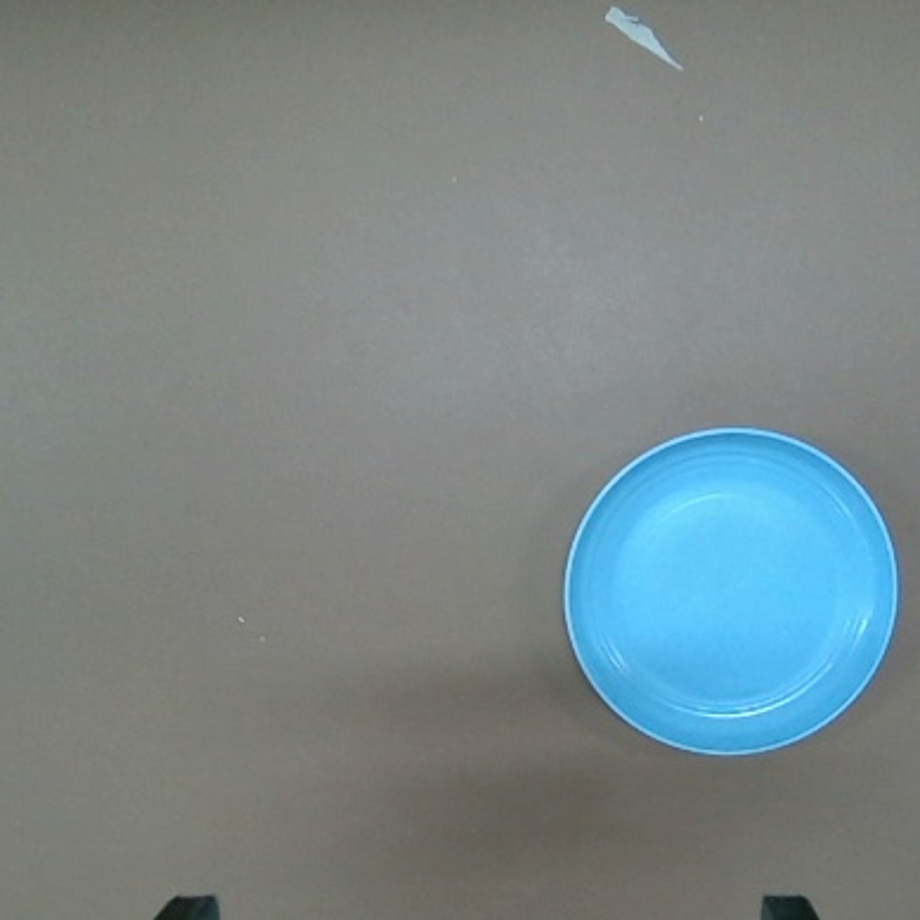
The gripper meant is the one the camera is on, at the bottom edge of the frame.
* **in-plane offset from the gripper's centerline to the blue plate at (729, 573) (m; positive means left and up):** (-0.12, 0.03)
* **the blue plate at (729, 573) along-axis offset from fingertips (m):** 0.40
